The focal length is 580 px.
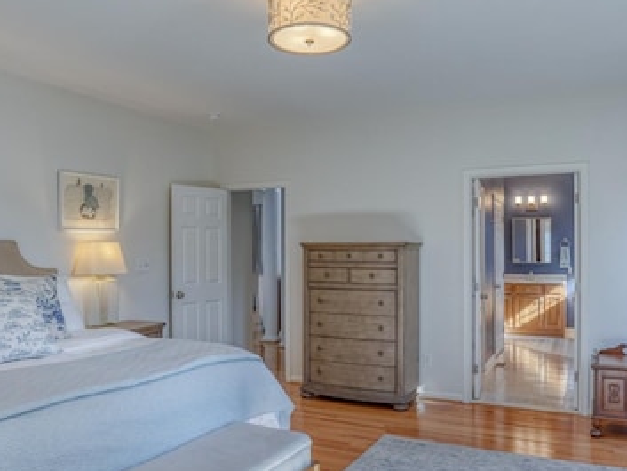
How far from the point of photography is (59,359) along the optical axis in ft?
9.39

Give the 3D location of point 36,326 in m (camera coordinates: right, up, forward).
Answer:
(-1.44, -0.47, 2.96)

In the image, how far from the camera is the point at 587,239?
4492mm

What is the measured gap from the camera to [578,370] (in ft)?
14.8

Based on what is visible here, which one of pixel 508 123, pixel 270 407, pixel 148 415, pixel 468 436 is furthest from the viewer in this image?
pixel 508 123

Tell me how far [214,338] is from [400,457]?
256 centimetres

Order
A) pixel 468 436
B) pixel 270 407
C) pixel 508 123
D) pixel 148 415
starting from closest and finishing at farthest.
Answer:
pixel 148 415
pixel 270 407
pixel 468 436
pixel 508 123

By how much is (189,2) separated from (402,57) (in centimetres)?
144

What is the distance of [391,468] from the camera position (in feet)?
11.1

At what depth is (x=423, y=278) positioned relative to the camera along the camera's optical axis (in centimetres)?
507

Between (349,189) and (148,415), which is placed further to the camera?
(349,189)

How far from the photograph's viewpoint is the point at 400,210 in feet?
17.0

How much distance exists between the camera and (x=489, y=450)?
12.2ft

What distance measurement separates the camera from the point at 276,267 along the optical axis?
831cm

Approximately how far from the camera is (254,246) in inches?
324

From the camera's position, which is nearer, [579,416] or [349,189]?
[579,416]

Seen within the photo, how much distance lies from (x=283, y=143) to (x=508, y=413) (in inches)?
125

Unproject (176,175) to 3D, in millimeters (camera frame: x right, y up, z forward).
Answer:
(-1297, 568, 5455)

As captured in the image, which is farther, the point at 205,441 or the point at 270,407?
the point at 270,407

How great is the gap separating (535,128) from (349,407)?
2.72m

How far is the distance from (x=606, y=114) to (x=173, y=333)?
401 cm

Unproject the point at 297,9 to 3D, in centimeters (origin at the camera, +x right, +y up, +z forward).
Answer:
(-7, 92, 237)

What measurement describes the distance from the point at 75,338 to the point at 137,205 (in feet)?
6.12
